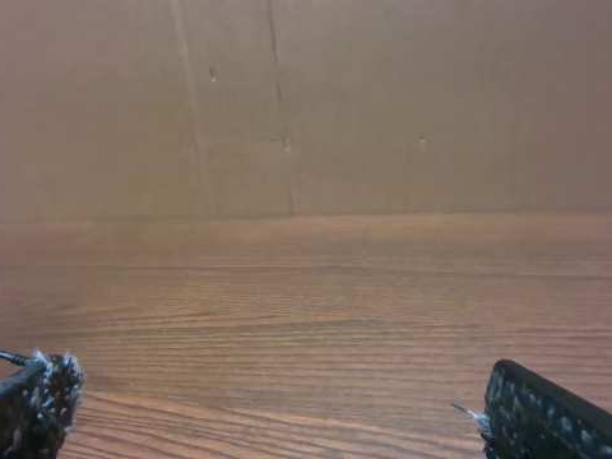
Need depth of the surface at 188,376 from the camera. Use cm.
Estimated at 36.1 centimetres.
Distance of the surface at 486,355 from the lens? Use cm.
About 35.2 centimetres from the camera.
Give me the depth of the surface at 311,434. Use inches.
I'd estimate 11.7 inches.
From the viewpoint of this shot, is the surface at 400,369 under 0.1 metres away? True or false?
False
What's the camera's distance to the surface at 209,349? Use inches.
The depth is 15.4 inches.
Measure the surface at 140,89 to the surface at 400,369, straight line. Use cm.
About 54.8 centimetres.
